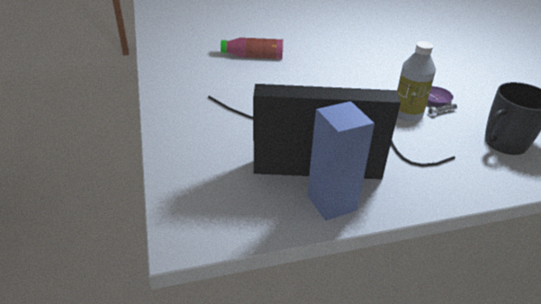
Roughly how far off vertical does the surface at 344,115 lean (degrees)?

90

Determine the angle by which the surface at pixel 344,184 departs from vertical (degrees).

0

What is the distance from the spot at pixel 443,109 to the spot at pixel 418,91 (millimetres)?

93

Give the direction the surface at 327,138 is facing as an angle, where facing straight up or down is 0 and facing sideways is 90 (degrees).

90

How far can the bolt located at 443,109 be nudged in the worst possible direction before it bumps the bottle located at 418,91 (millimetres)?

7

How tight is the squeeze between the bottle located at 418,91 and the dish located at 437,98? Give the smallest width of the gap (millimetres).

21

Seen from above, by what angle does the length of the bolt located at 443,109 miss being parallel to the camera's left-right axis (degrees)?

22

